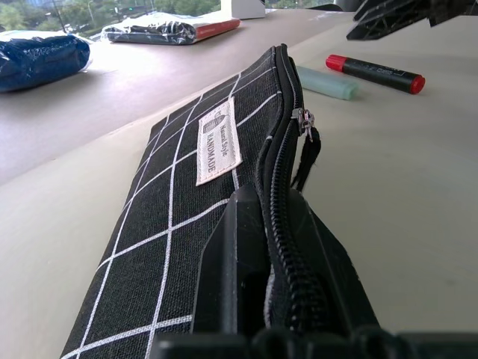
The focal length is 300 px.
Q: In the actual world, the marker seen at (411, 82) is how far from the small white label seen at (218, 142)?
A: Approximately 221mm.
Q: Please compare the small white label and the marker seen at (411, 82) and say which is nearer to the camera.
A: It looks like the small white label is nearer.
Q: How wide is the marker seen at (411, 82), for grasping purposes?
A: The marker seen at (411, 82): about 18mm.
